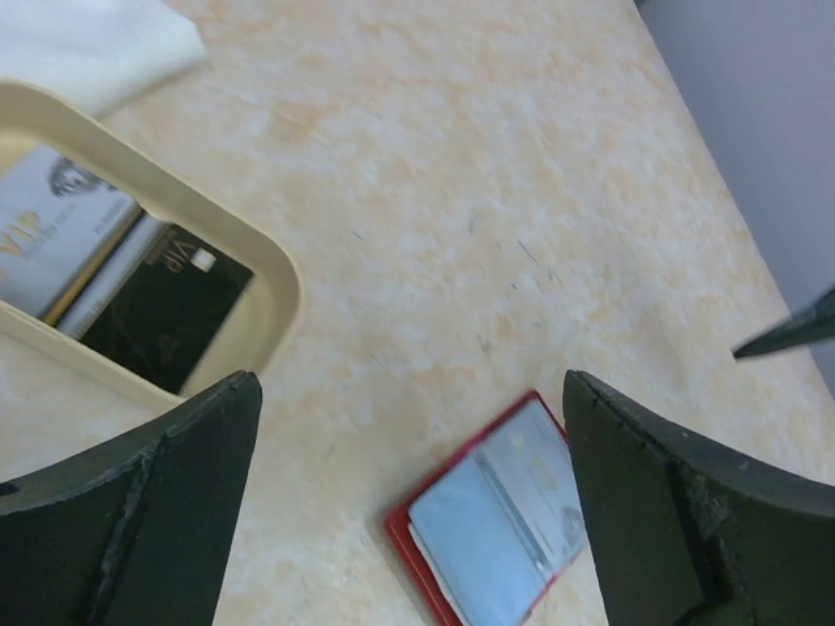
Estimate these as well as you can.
Input: Is the white cloth near 90,48 close enough for the gripper's fingertips, given they can travel 0.19 m at most?
[A] No
[B] Yes
Output: A
Input: The location of the white cloth near 90,48: how do I move the black VIP card near 153,331 there, using the camera's left/right, up/down and forward/back?
[A] left 0.05 m; down 0.16 m; forward 0.02 m
[B] left 0.05 m; up 0.16 m; forward 0.02 m
[C] right 0.05 m; down 0.16 m; forward 0.02 m
[D] right 0.05 m; up 0.16 m; forward 0.02 m
Output: B
